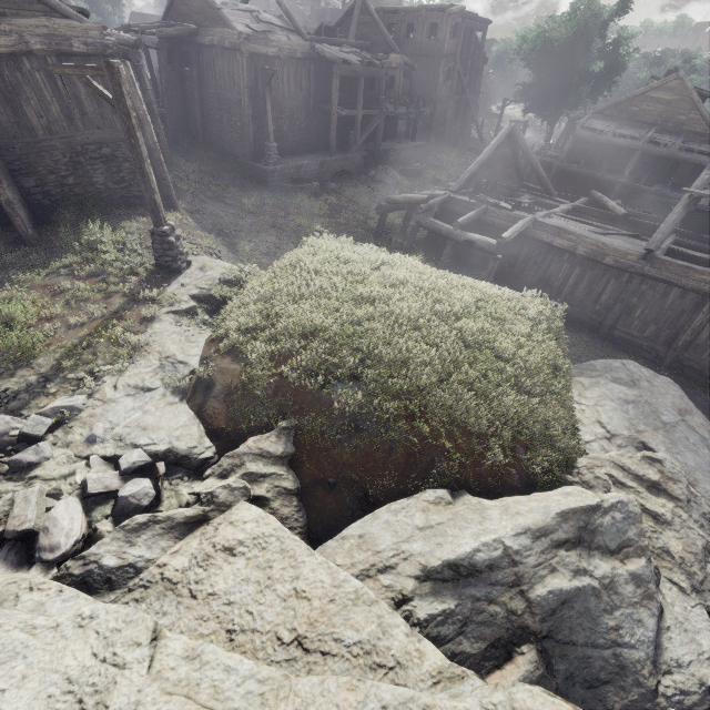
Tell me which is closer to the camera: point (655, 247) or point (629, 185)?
point (655, 247)

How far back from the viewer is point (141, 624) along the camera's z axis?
156 inches

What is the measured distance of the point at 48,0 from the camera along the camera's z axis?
10.5 metres

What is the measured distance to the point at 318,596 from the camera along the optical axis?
4750mm

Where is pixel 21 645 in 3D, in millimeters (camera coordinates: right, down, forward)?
(-3545, 3085, 3775)

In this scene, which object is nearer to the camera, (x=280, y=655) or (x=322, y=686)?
(x=322, y=686)

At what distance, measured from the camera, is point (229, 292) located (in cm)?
1017

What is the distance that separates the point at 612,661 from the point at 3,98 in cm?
1986

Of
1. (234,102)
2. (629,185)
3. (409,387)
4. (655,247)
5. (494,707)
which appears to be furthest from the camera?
(629,185)

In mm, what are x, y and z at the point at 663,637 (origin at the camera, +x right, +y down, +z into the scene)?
(4899, 4477, 5629)

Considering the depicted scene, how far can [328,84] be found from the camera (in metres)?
23.9

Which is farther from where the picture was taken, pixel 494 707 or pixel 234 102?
pixel 234 102

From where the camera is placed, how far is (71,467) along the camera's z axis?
18.6 feet

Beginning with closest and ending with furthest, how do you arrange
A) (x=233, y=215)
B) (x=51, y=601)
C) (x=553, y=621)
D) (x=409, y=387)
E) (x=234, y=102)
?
(x=51, y=601) → (x=553, y=621) → (x=409, y=387) → (x=233, y=215) → (x=234, y=102)

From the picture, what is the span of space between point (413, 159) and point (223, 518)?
102 ft

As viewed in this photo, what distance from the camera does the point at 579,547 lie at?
5.59 meters

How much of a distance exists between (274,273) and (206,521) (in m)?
6.69

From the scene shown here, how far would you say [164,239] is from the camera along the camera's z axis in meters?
10.0

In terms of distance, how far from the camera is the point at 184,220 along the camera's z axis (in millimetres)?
15281

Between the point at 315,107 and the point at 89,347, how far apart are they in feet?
76.9

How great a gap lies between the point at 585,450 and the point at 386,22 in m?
38.4

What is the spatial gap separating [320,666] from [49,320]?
29.8 ft

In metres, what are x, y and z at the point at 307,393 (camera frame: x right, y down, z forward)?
(-0.96, 0.78, 7.20)
